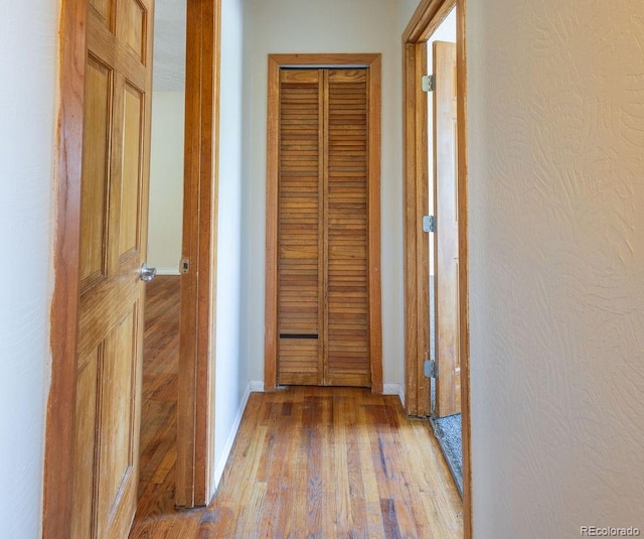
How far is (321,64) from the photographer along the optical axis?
2.64m

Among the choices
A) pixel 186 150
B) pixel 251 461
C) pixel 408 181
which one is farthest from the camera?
pixel 408 181

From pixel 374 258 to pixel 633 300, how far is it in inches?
81.2

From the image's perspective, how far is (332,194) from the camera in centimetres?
272

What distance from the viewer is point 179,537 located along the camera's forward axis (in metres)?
1.44

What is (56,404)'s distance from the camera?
70cm

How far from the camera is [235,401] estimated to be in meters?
2.22

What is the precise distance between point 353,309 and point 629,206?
85.3 inches

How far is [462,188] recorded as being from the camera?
1.28 m

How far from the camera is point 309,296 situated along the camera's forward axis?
2736 millimetres

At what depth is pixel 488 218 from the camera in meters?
1.10

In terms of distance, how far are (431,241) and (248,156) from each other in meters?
1.18

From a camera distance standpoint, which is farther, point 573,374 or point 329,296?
point 329,296

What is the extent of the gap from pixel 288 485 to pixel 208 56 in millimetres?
1665

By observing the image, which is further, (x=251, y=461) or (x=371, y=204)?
(x=371, y=204)

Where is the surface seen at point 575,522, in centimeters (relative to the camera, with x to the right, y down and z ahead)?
(42, 42, 72)

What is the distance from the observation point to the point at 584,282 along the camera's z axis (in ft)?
2.29

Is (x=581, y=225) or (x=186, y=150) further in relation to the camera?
(x=186, y=150)

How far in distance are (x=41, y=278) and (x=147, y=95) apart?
36.9 inches

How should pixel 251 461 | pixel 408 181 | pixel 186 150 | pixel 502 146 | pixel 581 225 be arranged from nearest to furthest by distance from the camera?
1. pixel 581 225
2. pixel 502 146
3. pixel 186 150
4. pixel 251 461
5. pixel 408 181

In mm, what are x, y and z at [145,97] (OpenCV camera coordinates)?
(-559, -545, 1378)

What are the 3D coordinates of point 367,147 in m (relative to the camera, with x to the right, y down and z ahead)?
(0.28, -0.75, 2.67)

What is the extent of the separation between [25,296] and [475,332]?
1.05 metres
